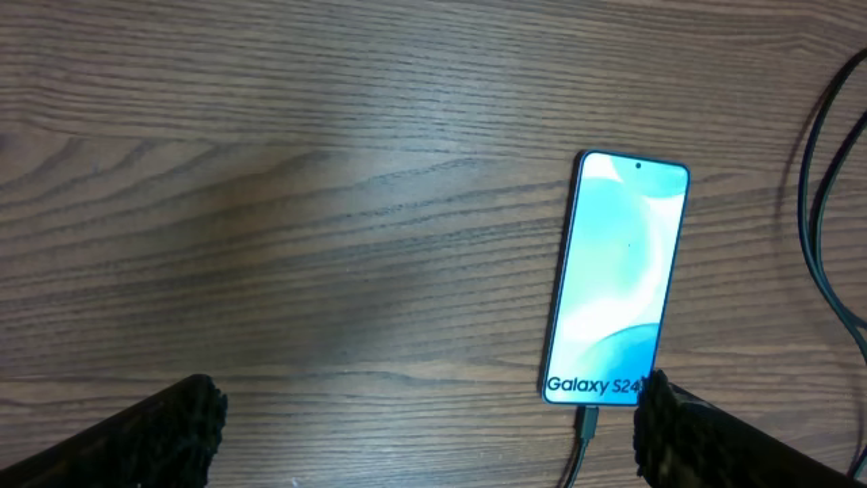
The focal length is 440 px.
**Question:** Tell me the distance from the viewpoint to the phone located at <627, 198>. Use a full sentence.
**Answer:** The phone located at <627, 198> appears at a camera distance of 265 mm.

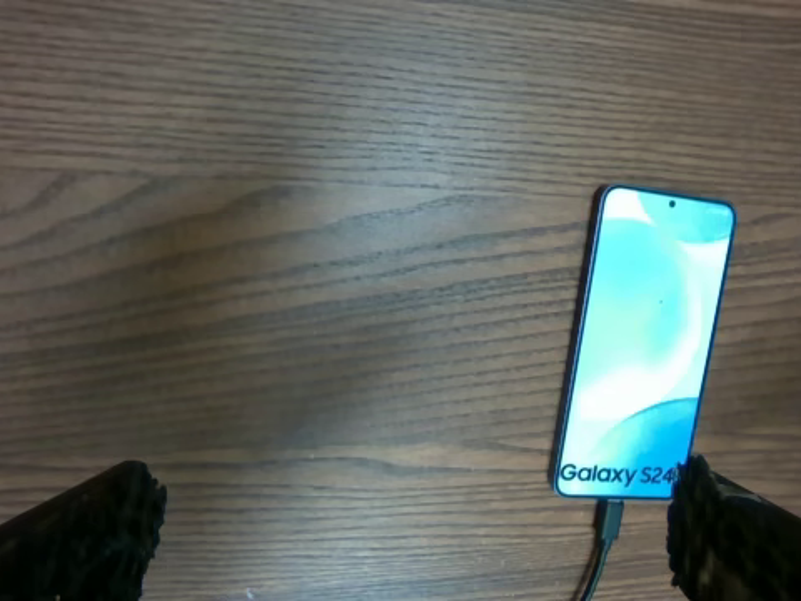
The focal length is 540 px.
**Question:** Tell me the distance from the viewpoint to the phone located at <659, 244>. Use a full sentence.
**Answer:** The phone located at <659, 244> appears at a camera distance of 265 mm.

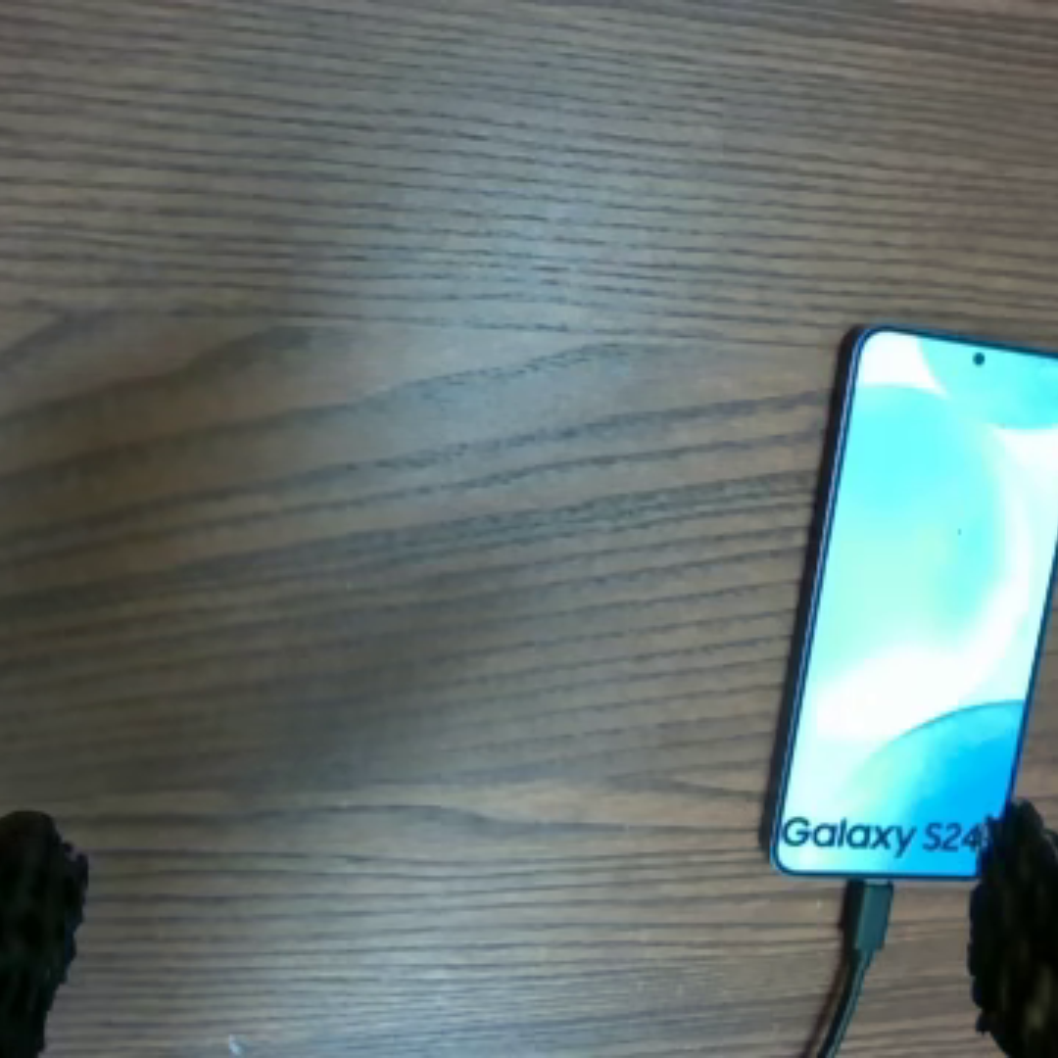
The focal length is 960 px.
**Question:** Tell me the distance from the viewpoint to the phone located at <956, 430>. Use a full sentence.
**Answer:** The phone located at <956, 430> appears at a camera distance of 265 mm.

